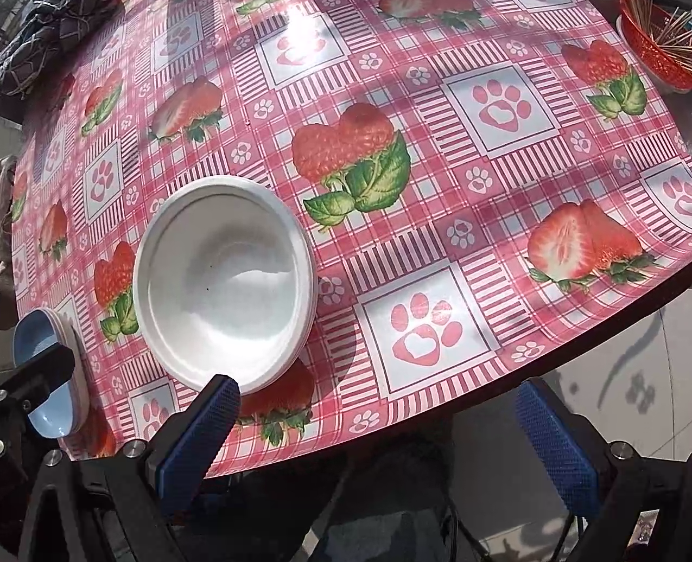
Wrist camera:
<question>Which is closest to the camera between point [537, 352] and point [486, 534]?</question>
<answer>point [537, 352]</answer>
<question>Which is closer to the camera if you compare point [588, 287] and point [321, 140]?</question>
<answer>point [588, 287]</answer>
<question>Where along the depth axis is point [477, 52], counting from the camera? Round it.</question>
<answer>21 cm</answer>
